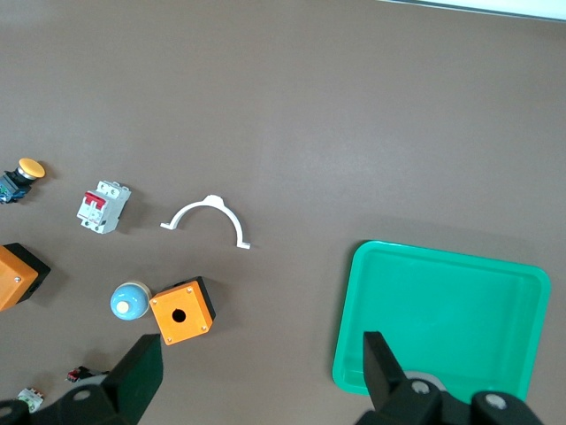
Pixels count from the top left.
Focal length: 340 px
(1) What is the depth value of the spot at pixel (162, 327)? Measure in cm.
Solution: 53.2 centimeters.
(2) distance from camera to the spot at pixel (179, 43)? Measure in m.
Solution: 0.560 meters.
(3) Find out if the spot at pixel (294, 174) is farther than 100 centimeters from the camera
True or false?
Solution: False.
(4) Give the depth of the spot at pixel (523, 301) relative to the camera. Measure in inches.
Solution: 23.1 inches.
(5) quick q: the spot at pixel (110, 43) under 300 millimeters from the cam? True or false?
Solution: False.
